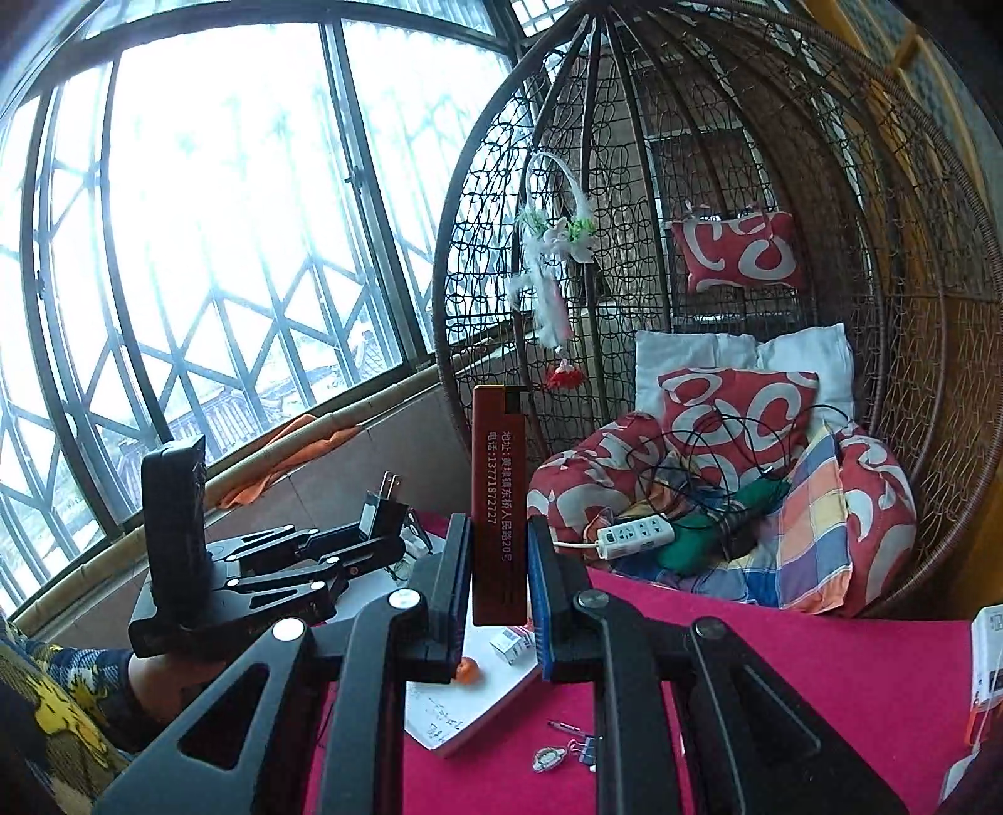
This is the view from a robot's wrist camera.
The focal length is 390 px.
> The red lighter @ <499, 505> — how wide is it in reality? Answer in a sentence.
I'd say 1.6 cm.
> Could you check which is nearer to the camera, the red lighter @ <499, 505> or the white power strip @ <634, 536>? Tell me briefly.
The red lighter, by the look of it.
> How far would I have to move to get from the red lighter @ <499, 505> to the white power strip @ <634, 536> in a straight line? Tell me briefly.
Best guess: 54.6 cm.
